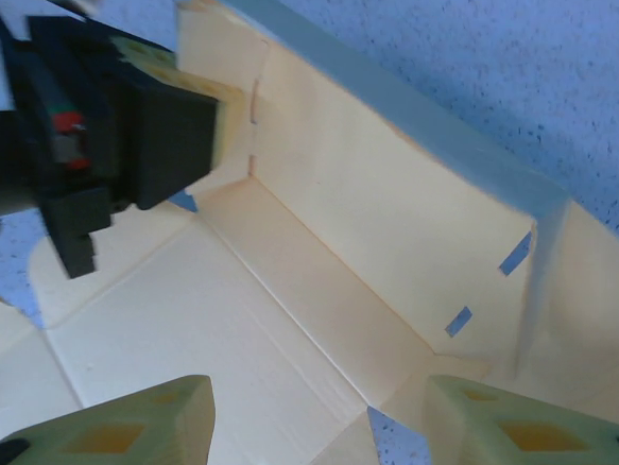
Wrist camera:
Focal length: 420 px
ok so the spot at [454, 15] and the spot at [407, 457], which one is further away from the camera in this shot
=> The spot at [454, 15].
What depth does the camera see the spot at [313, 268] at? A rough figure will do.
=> 9 inches.
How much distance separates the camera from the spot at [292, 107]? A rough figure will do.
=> 8 inches.
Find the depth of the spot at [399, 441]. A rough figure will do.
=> 10 inches.
